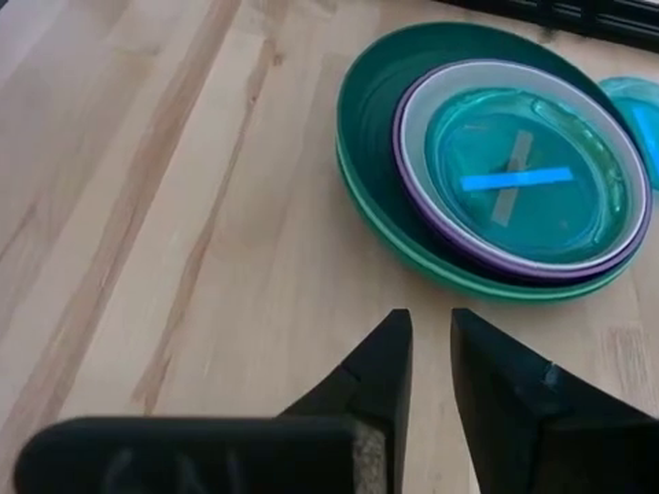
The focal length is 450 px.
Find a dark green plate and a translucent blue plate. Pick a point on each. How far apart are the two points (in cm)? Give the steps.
Dark green plate: pixel (371, 110), depth: about 32.0 cm
Translucent blue plate: pixel (527, 170), depth: about 33.2 cm
Gap across the image: about 12.4 cm
Depth gap = 33.2 - 32.0 = 1.2 cm
Straight-line distance = sqrt(gap across the image^2 + depth gap^2) = sqrt(12.4^2 + 1.2^2) = 12.5 cm
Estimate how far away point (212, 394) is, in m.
0.259
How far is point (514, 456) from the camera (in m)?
0.067
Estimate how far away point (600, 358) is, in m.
0.318
